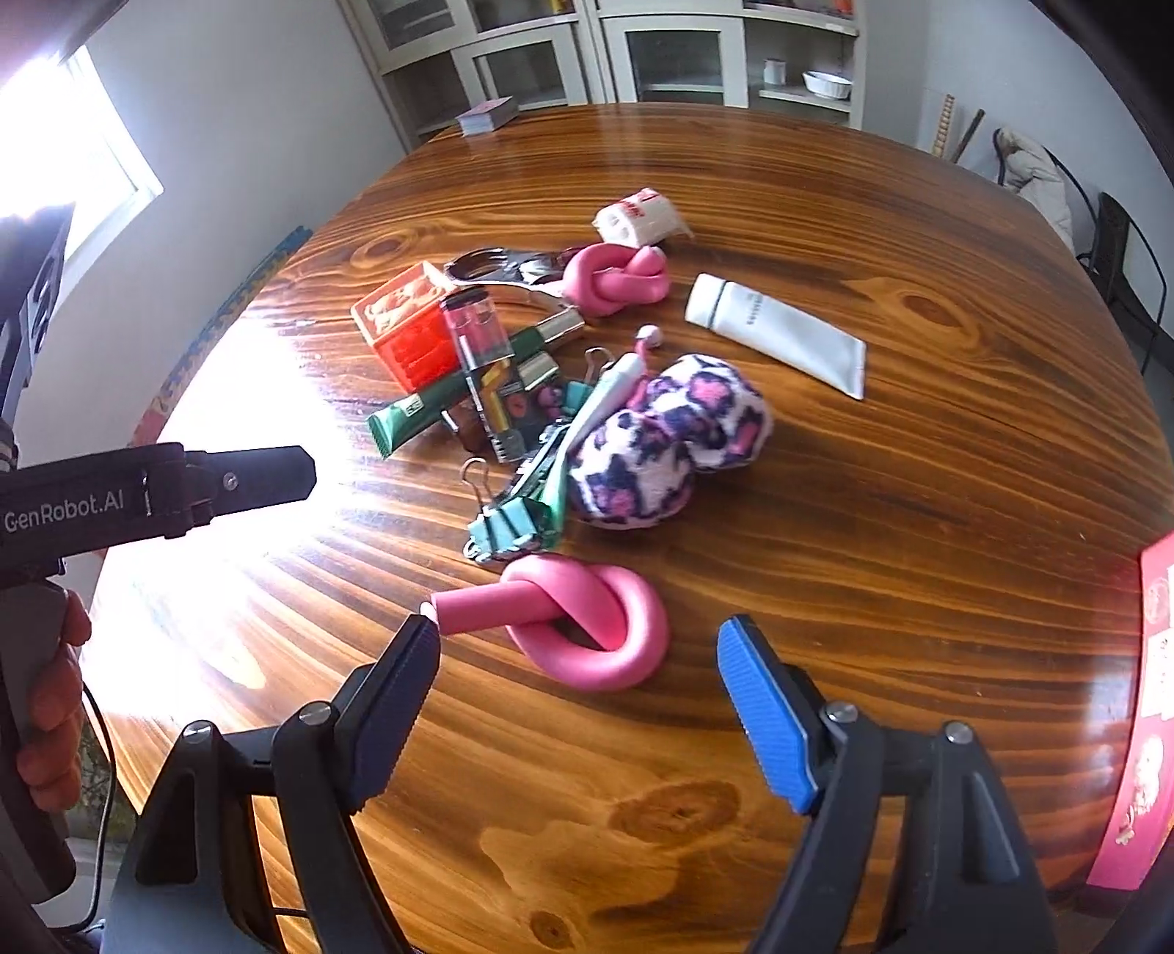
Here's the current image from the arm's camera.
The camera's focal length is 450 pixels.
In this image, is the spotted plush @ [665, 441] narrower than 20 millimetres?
No.
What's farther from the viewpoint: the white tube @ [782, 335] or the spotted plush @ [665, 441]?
The white tube.
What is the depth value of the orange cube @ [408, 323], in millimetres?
197 millimetres.
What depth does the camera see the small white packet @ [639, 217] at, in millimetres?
239 millimetres.
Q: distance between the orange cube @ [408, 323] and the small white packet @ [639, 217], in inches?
6.1 inches.
